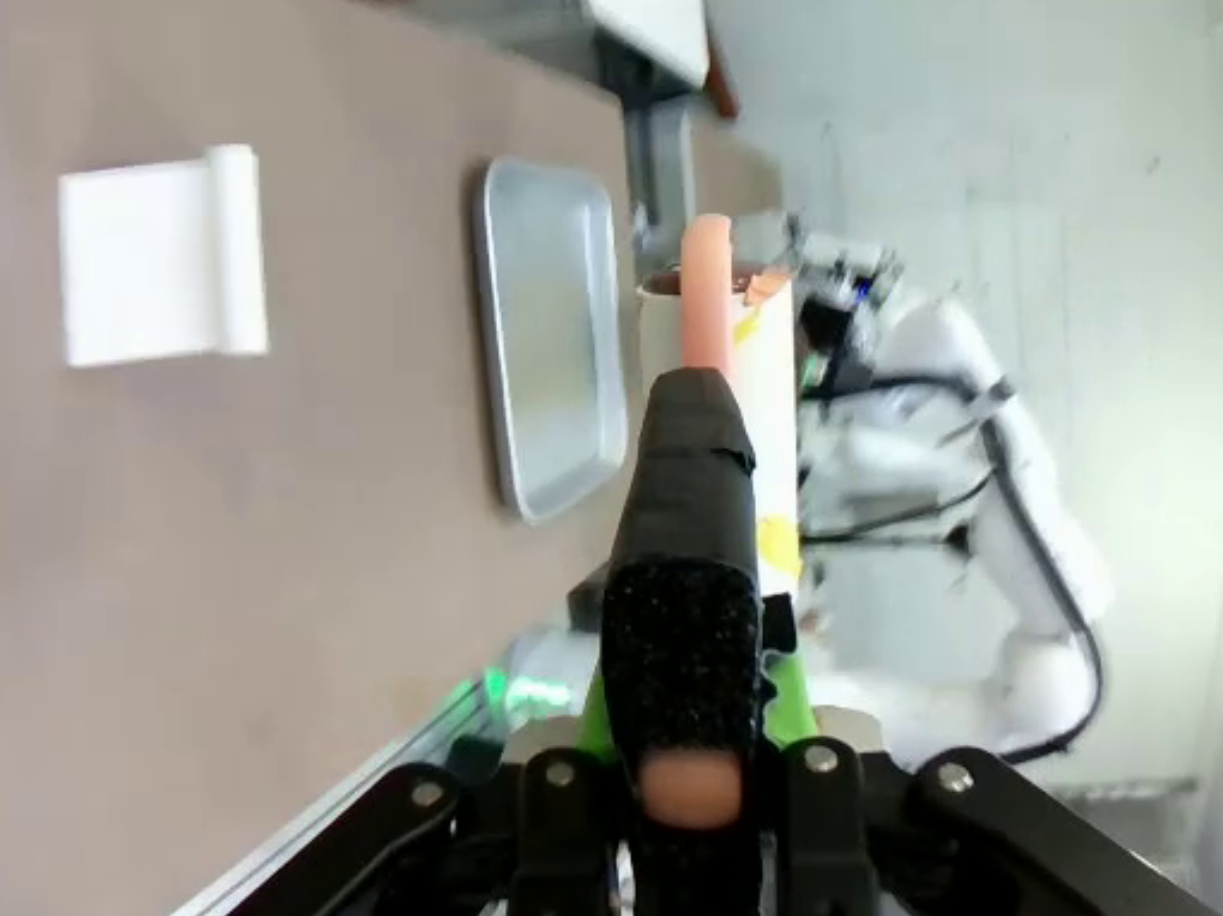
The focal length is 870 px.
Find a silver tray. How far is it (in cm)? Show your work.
Pixel: (540, 219)
Endpoints: (538, 165), (567, 507)
Apparent span = √((567 - 538)² + (507 - 165)²) = 343 px
Physical span ≈ 36.1 cm
Distance from the camera = focal length × physical span / apparent span = 870 × 36.1 / 343 = 91.6 cm
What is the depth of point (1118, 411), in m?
3.211
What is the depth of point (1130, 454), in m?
3.212
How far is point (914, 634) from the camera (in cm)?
367.7
